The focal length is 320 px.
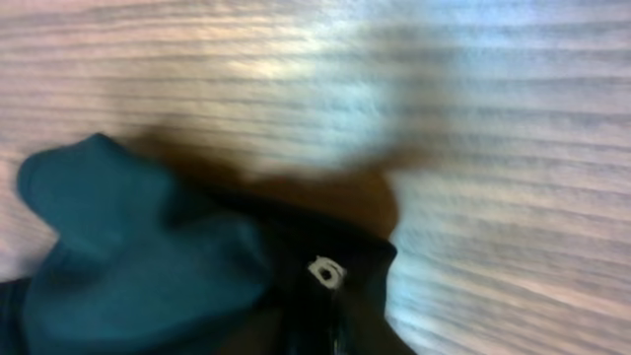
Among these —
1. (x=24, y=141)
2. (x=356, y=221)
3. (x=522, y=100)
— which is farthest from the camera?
(x=24, y=141)

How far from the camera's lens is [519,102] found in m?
0.109

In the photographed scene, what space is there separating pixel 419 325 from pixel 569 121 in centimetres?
10.1

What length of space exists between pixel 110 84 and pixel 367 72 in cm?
11.9

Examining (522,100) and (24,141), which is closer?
(522,100)

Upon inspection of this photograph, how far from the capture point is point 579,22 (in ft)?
0.325

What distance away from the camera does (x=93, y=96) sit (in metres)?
0.153

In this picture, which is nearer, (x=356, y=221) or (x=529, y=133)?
(x=529, y=133)

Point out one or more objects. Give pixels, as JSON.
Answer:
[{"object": "small white logo", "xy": [325, 273]}]

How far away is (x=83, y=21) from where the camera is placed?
0.143 m

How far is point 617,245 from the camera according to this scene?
4.48 inches

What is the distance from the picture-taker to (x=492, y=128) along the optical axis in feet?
0.373

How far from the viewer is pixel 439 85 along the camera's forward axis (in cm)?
11.4

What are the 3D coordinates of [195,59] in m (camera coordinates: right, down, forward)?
(-0.049, -0.049, 0.134)

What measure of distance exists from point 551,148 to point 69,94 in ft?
0.692

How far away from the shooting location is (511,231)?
12.2cm

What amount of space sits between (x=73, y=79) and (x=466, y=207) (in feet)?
0.616

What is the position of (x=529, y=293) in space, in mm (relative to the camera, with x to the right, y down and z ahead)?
(87, 47, 127)
